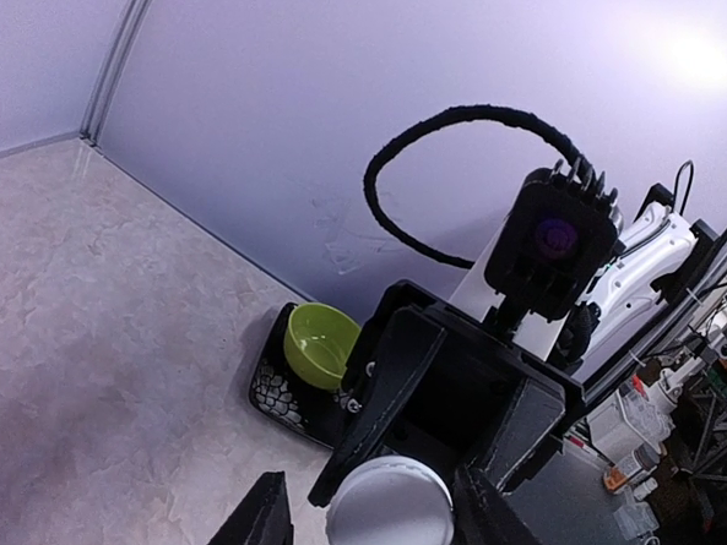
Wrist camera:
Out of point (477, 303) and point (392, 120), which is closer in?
Point (477, 303) is closer.

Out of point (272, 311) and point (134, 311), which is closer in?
Point (134, 311) is closer.

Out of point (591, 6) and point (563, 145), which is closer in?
Point (563, 145) is closer.

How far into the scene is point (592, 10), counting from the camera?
That's 46.3cm.

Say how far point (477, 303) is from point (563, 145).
Approximately 7.8cm.

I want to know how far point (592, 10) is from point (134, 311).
I get 69.7cm.

